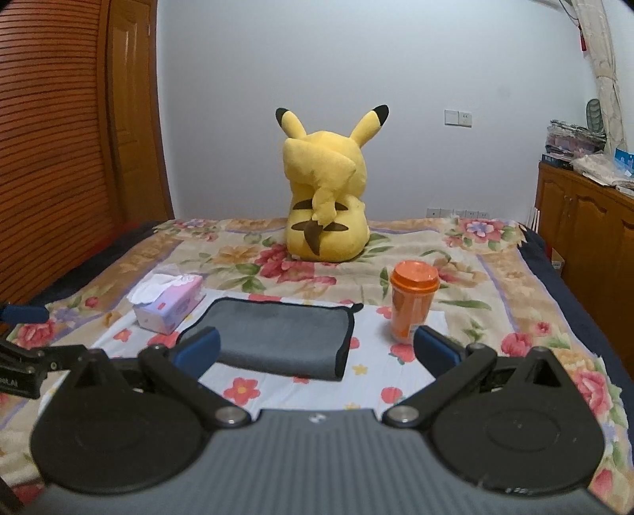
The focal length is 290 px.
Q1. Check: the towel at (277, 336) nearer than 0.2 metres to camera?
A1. No

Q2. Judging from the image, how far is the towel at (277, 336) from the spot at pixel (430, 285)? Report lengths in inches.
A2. I'd say 10.8 inches.

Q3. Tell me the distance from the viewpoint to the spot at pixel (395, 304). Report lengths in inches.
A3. The camera is 18.7 inches from the spot at pixel (395, 304).

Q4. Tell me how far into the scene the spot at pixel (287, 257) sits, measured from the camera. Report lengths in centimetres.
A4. Roughly 87.5 centimetres.

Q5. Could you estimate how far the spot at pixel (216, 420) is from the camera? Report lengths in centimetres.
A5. Depth: 5.3 centimetres.

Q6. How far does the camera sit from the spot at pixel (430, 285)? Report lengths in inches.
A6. 17.0 inches or so.

